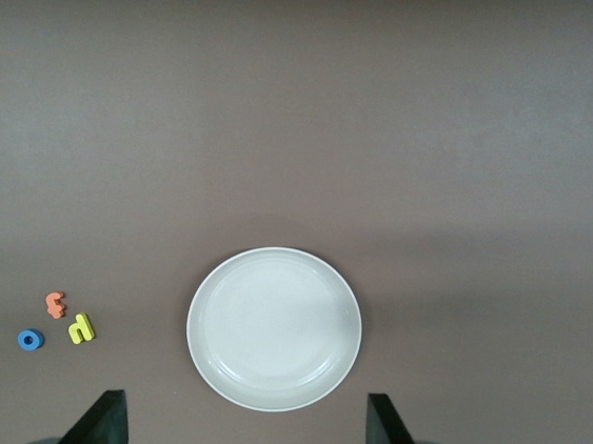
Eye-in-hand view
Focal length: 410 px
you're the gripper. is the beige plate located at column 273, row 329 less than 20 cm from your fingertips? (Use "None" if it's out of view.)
No
